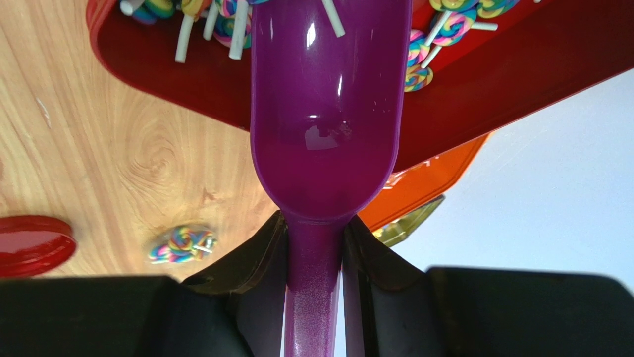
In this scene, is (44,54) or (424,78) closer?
(44,54)

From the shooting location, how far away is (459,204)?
649 mm

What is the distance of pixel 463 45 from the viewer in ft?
0.655

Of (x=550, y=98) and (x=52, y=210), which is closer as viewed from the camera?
(x=550, y=98)

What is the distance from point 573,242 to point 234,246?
1.934 ft

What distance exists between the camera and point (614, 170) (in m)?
0.432

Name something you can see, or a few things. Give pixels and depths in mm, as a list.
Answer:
- stray lollipop [182, 244]: 299 mm
- purple scoop [327, 111]: 111 mm

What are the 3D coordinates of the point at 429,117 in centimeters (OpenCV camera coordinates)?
(8.0, -4.1, 22.1)

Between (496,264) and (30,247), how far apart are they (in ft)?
2.244

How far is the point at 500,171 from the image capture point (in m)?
0.564

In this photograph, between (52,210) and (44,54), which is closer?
(44,54)

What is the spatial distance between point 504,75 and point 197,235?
28.3 cm

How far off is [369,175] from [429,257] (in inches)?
28.29

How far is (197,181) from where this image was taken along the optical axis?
0.858 feet

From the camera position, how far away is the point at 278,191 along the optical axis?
0.109 meters

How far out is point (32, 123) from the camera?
160 millimetres

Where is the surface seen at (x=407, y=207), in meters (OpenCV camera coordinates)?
(0.133, 0.042, 0.447)

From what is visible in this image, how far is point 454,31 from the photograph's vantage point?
7.00 inches
